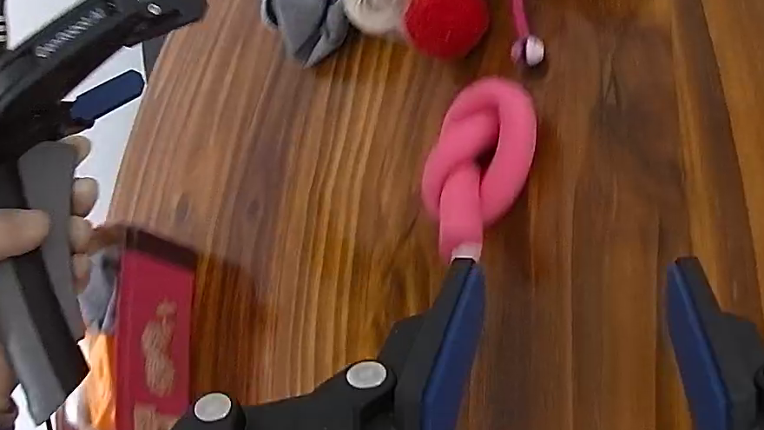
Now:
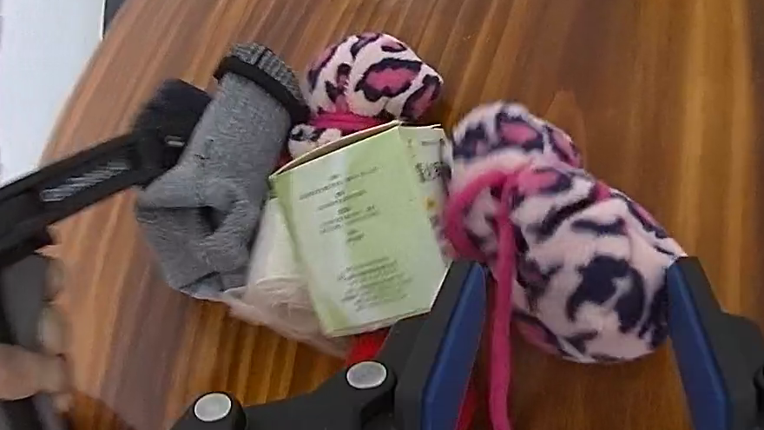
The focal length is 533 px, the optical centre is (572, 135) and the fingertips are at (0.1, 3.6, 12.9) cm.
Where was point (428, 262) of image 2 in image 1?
out of view
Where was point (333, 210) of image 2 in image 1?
out of view
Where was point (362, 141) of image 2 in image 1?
out of view
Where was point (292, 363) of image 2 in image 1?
[385, 76]
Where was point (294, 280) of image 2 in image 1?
out of view
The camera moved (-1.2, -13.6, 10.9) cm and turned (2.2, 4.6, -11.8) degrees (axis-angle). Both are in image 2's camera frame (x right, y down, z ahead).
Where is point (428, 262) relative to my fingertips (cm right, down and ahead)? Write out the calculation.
Match in image 1: out of view, so can't triangulate
Estimated depth ~ 13.8 cm
Right of the camera ~ -3.9 cm
Down from the camera ~ 3.5 cm
Offset = (right, down, depth) - fingertips = (-3.9, 3.5, 13.8) - (0.1, 3.6, 12.9) = (-4.0, -0.1, 0.9) cm
Is that point where the fingertips would close? maybe
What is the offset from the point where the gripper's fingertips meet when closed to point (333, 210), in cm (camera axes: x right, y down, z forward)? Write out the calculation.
Match in image 1: out of view, so can't triangulate
Estimated depth ~ 13.6 cm
Right of the camera ~ -6.6 cm
Down from the camera ~ 2.1 cm
Offset = (right, down, depth) - fingertips = (-6.6, 2.1, 13.6) - (0.1, 3.6, 12.9) = (-6.7, -1.5, 0.7) cm
Is that point where the fingertips would close? no
